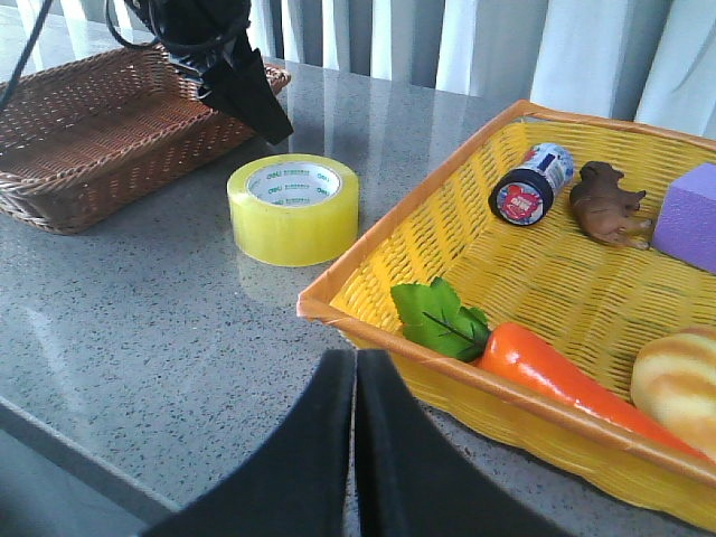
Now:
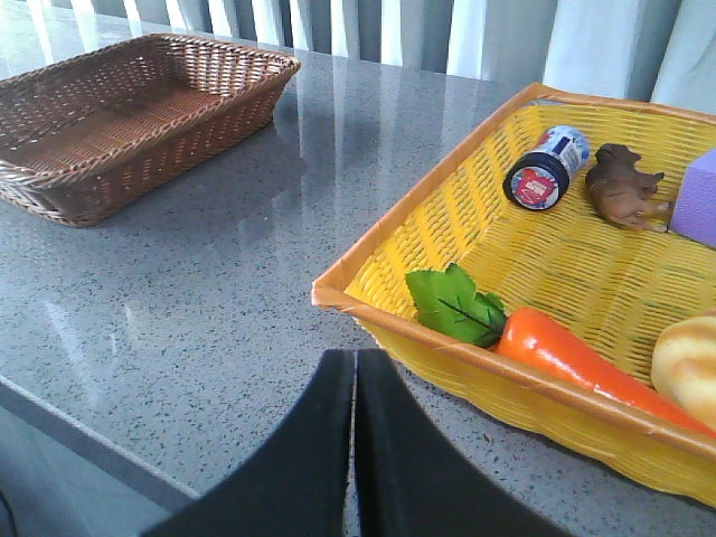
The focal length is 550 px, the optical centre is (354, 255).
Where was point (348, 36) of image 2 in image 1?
[339, 49]
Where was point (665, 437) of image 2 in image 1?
[642, 453]
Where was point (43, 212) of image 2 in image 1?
[27, 218]
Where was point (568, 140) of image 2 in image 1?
[553, 157]
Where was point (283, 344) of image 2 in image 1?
[267, 355]
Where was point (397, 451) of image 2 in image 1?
on the gripper
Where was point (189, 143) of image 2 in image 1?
[178, 152]
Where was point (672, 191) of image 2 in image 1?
[654, 209]
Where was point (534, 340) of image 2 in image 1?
[516, 355]
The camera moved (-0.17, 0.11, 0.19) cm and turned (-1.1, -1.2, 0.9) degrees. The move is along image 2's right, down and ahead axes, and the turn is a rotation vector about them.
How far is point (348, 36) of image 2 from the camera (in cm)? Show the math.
Match in image 1: (339, 49)
Lens distortion: small
Corrected for the turn = (339, 49) rotated by (1.1, 1.2, -0.9) degrees = (347, 37)
Shift in x = 347 - 348 = -1 px, too small to triangulate
Depth ≈ 86.1 cm
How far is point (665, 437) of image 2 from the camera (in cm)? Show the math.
Match in image 1: (642, 453)
Lens distortion: small
Corrected for the turn = (642, 453) rotated by (1.1, 1.2, -0.9) degrees = (658, 439)
Shift in x = 658 - 665 = -7 px, too small to triangulate
Depth ≈ 22.1 cm
